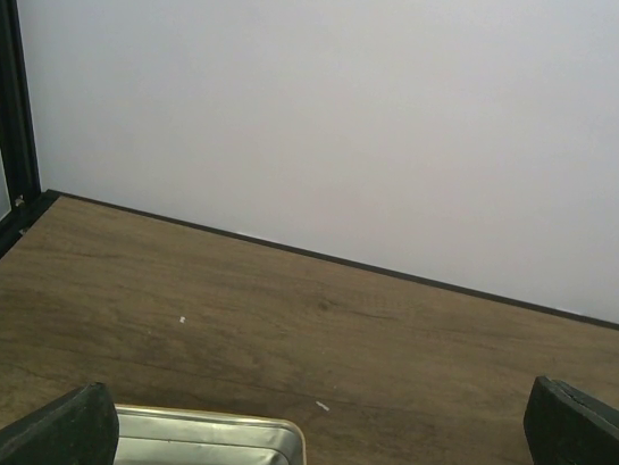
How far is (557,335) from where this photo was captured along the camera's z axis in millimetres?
651

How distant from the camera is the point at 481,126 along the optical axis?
1.818ft

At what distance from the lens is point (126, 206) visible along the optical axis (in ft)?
2.132

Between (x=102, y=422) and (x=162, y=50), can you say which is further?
(x=162, y=50)

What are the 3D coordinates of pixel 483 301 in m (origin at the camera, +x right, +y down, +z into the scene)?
(0.264, 0.105, 0.667)

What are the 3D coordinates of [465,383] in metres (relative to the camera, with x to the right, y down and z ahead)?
(0.191, 0.185, 0.534)

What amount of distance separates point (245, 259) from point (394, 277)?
8.65 inches

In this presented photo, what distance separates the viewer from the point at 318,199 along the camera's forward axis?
627 millimetres

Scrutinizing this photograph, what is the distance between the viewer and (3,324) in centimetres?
44.1

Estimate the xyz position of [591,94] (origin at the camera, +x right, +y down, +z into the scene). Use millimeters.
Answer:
(336, -164, 523)

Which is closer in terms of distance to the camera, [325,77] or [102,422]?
[102,422]

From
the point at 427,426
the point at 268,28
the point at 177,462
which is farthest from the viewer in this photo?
the point at 268,28

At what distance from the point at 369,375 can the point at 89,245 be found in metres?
0.378

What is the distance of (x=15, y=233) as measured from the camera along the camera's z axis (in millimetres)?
569

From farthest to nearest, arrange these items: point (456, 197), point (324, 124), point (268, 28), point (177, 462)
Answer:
1. point (456, 197)
2. point (324, 124)
3. point (268, 28)
4. point (177, 462)

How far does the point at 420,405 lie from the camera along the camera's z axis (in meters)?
0.491

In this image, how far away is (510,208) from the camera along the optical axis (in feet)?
2.033

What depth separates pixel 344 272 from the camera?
644 mm

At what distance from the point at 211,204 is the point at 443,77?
0.348m

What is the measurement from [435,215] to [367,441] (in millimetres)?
328

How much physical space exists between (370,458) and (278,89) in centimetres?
42.1

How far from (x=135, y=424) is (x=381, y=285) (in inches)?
14.88

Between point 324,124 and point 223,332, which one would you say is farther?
point 324,124
